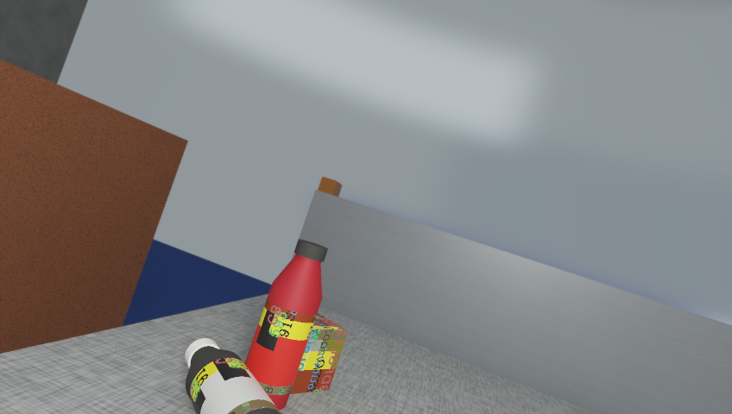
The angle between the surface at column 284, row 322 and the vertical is 0 degrees.
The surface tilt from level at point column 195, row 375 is 74 degrees.
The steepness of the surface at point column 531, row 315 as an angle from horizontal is 90 degrees.
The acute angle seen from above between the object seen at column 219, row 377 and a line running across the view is 54 degrees.
